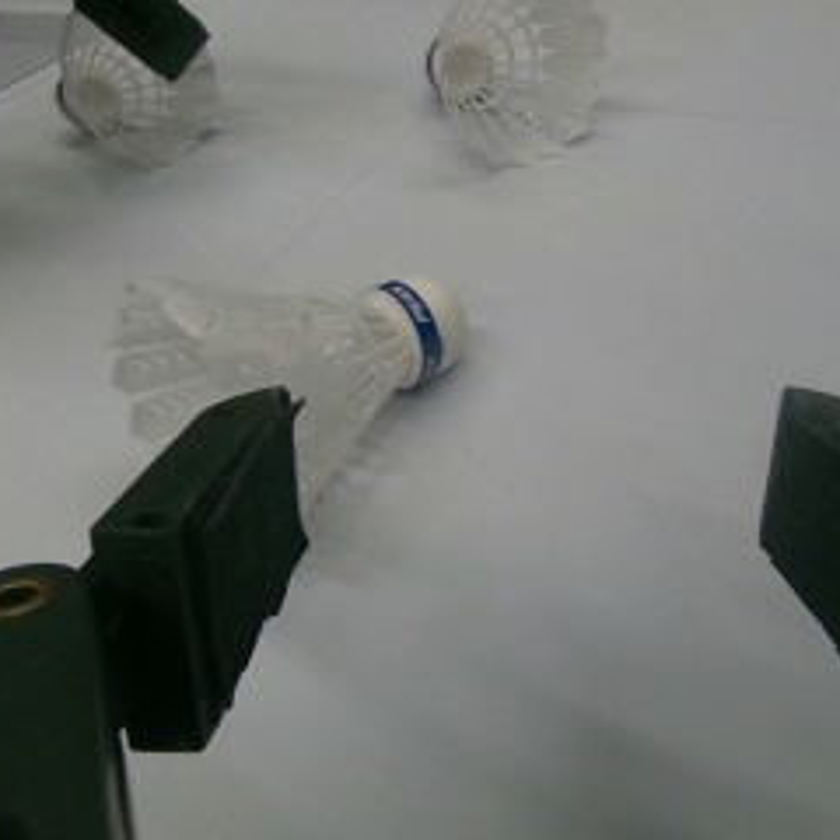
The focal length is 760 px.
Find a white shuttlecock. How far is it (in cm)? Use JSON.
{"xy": [516, 57], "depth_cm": 27.5}
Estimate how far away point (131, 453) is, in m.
0.192
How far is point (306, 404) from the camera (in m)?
0.153
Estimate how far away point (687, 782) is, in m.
0.122
